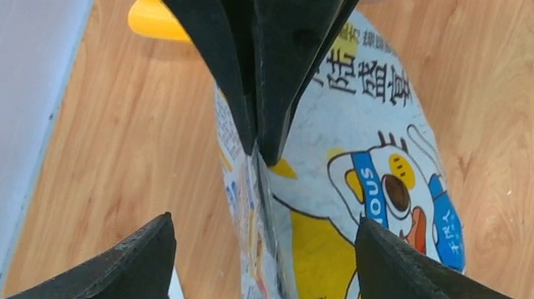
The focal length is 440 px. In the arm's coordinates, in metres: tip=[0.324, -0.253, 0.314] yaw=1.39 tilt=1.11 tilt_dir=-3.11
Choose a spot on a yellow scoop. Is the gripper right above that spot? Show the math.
Yellow scoop: at (154, 22)
Where the gripper would land: (300, 229)
Offset right in the image ≈ -0.229 m
Offset up in the image ≈ 0.238 m
Image right, in the arm's axes = (cos(yaw), sin(yaw)) = (cos(1.39), sin(1.39)) = (0.180, 0.984)
Image up, in the arm's axes = (-sin(yaw), cos(yaw)) = (-0.984, 0.180)
Move = offset right × image right + offset up × image up = -0.229 × (0.180, 0.984) + 0.238 × (-0.984, 0.180) = (-0.275, -0.182) m
Goal = tip + move = (0.324, -0.253) + (-0.275, -0.182) = (0.049, -0.435) m
Length of the move = √((-0.275)² + (-0.182)²) = 0.330 m
Lined up (within 0.02 m)? 0.330 ≥ 0.02, so no
